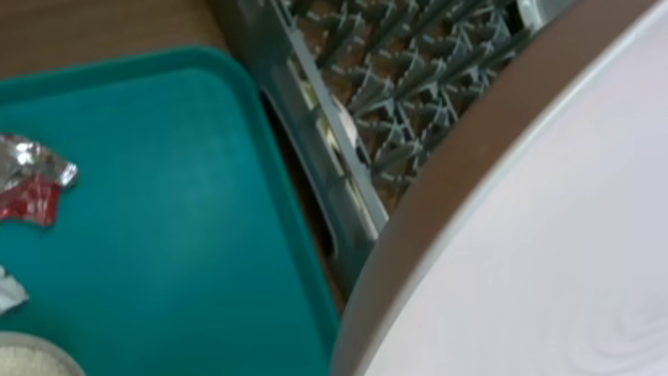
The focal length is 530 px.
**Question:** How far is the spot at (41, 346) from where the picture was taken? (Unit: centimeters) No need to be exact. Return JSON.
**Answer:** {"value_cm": 34}

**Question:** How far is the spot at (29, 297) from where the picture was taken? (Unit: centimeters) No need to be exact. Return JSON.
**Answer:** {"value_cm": 37}

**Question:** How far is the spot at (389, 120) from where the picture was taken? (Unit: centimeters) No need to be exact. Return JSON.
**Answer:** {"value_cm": 48}

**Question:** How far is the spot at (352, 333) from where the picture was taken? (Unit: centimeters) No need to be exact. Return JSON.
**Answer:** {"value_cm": 8}

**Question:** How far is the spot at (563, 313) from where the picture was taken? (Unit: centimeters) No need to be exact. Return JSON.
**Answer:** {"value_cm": 12}

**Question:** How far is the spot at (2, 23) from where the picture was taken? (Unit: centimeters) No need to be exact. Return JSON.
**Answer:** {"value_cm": 40}

